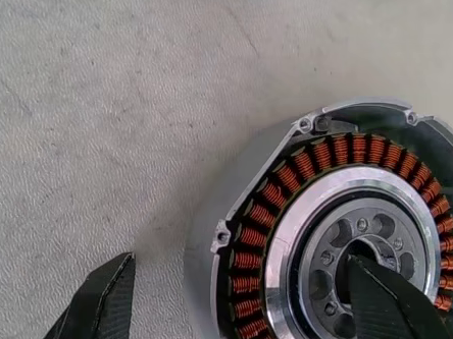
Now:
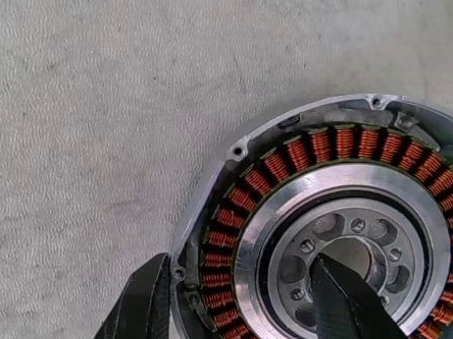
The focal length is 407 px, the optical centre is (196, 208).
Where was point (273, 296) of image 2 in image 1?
moved
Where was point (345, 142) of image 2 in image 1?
moved
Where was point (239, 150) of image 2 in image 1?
moved
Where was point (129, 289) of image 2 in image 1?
on the gripper
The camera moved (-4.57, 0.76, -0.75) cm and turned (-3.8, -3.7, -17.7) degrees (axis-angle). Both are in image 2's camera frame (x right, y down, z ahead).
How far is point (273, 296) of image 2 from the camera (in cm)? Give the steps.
In image 1: it moved, so can't triangulate
Depth ≈ 10.4 cm
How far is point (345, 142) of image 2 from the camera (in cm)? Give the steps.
In image 1: it moved, so can't triangulate
Depth ≈ 10.5 cm
